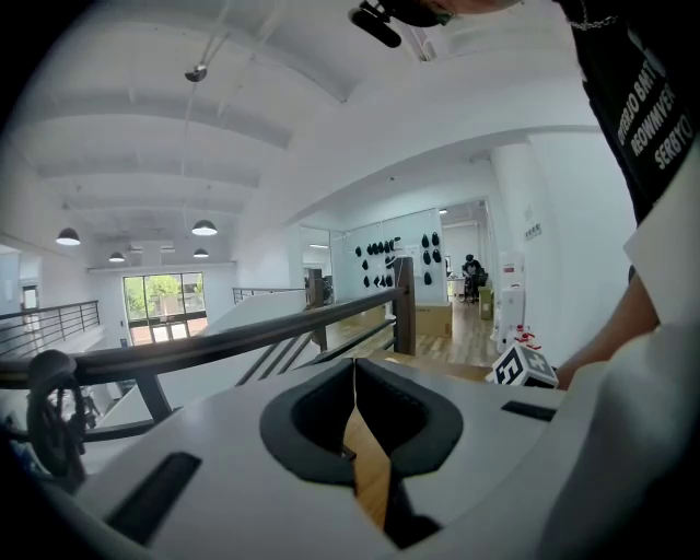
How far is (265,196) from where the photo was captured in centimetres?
306.8

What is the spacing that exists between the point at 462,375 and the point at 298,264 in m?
3.221

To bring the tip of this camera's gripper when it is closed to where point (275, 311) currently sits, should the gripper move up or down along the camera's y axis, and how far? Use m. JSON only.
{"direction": "down", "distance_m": 0.366}

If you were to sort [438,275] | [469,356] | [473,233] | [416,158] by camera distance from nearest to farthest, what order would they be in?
[416,158], [469,356], [438,275], [473,233]

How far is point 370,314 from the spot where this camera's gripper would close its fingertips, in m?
3.483

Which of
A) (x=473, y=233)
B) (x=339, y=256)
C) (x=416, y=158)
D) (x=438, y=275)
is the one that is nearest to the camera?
(x=416, y=158)

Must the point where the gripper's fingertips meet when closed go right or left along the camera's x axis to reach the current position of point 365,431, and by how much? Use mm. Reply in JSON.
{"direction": "right", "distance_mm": 30}

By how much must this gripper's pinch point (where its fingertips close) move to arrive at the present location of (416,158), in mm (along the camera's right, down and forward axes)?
(554, -1107, 1090)

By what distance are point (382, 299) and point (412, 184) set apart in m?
2.957

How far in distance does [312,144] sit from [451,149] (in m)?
1.930

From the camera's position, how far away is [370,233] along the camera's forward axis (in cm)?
376.4

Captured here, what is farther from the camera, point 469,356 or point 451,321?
point 451,321

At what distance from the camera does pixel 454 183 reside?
2473mm

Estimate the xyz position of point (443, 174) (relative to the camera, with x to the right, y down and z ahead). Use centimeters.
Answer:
(171.1, -194.5, 254.8)

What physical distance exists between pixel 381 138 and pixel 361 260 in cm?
280.2

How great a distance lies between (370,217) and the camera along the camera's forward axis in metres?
3.659

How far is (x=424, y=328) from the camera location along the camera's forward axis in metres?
2.660

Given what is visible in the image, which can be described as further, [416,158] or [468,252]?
[468,252]

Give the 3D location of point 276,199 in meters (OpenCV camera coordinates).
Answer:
(-1.407, -1.476, 2.754)

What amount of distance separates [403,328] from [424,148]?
158.1 cm

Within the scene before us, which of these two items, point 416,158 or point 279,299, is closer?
point 416,158

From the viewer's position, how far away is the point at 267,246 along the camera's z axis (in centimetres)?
350.6

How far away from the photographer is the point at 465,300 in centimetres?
460.3

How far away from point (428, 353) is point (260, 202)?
14.021 feet

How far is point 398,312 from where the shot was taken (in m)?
1.313

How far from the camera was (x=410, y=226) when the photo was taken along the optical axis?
315.6cm

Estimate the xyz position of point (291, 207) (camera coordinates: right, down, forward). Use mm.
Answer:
(-950, -1128, 2404)
